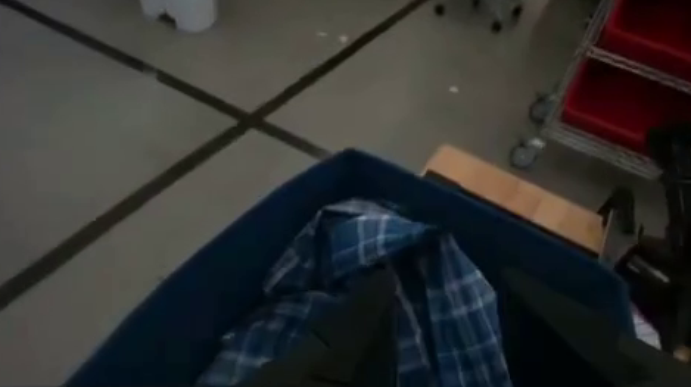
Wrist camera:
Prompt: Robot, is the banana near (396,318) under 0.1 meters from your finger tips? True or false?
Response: This image doesn't seem to have a banana in it.

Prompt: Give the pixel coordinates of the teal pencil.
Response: I can't find the teal pencil in this picture.

